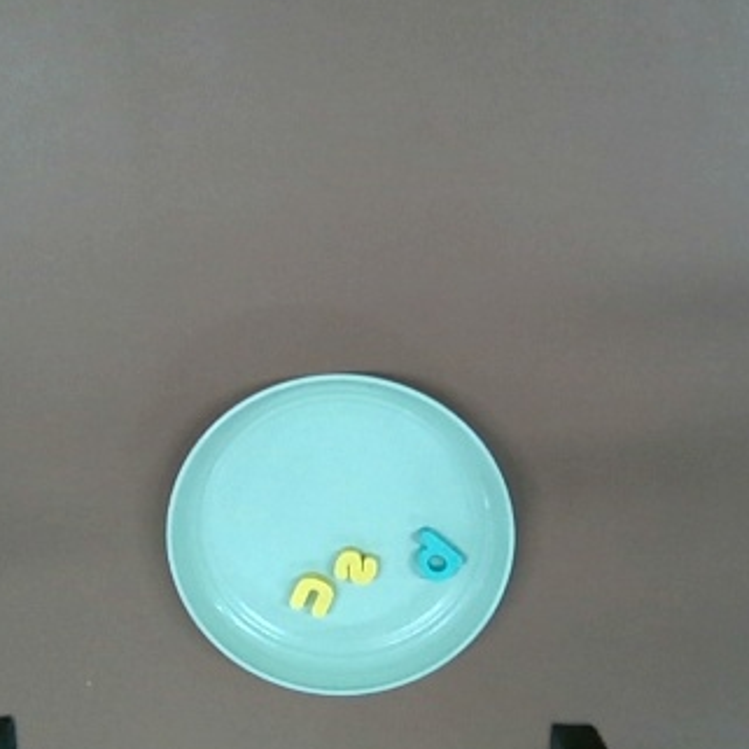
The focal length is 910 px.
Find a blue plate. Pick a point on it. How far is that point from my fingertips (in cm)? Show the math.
Where the fingertips would meet: pixel (291, 743), depth ~ 16.4 cm
Blue plate: pixel (327, 467), depth ~ 52.3 cm
Forward = object depth - fingertip depth = 52.3 - 16.4 = 35.9 cm
Right of the fingertips ~ -0.3 cm
Down from the fingertips ~ -2.9 cm
Distance = sqrt(forward**2 + right**2 + down**2) = sqrt(35.9**2 + (-0.3)**2 + (-2.9)**2) = 36.0 cm
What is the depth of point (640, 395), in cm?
51.4
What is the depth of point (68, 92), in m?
0.471
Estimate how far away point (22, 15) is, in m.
0.461
